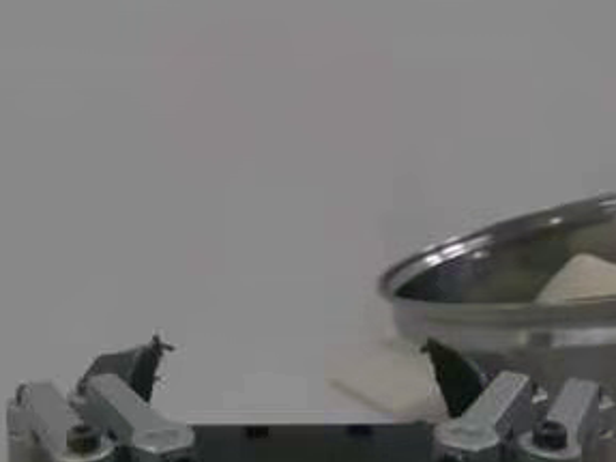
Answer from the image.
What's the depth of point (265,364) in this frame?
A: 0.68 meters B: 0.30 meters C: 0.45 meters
A

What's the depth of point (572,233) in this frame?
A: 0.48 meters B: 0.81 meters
A

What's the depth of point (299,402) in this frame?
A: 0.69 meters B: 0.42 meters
A

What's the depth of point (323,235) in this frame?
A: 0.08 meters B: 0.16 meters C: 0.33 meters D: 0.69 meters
D

